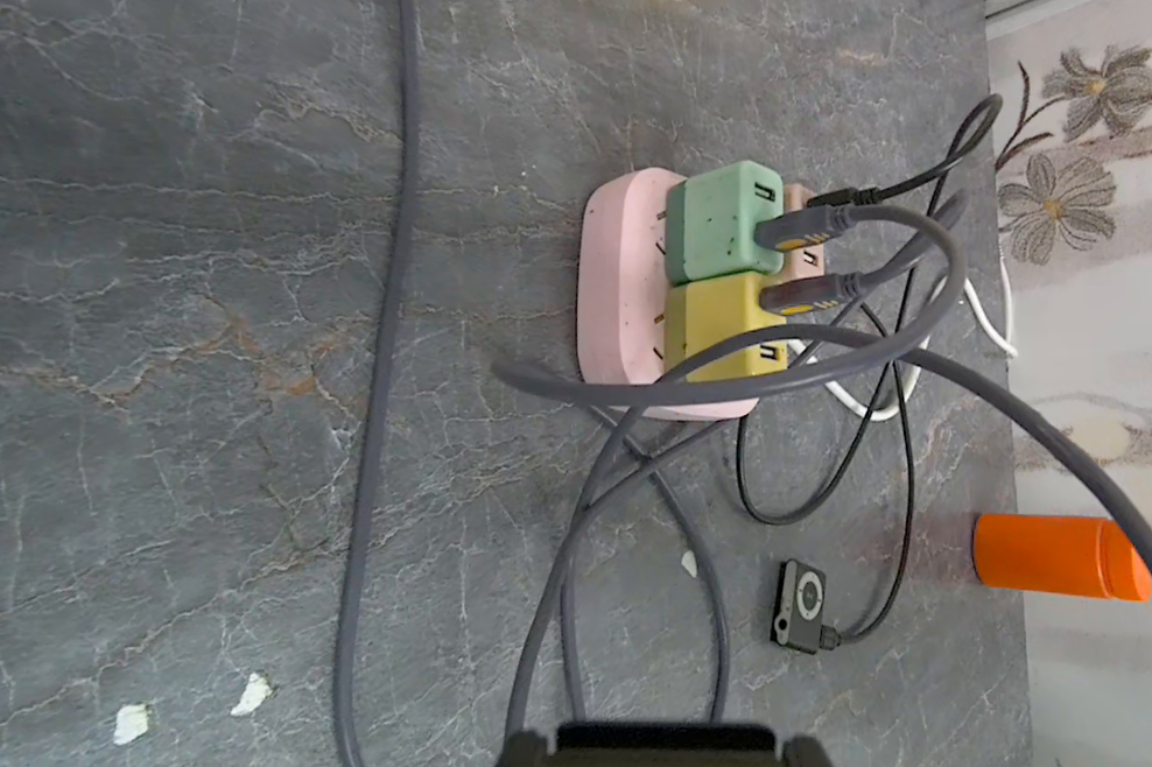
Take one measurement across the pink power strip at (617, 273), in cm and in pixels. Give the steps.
True span ≈ 3.7 cm
Edges: (580, 270), (667, 279)
Apparent span = √((667 - 580)² + (279 - 270)²) = 87 px
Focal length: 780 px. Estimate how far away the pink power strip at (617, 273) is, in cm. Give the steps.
Depth = focal length · true span / apparent span = 780 · 3.7 / 87 = 33.2 cm
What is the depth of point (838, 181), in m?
0.518
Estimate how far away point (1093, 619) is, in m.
0.713
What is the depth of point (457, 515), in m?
0.283
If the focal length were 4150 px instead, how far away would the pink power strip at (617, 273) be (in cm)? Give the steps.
Depth = focal length · true span / apparent span = 4150 · 3.7 / 87 = 176.5 cm
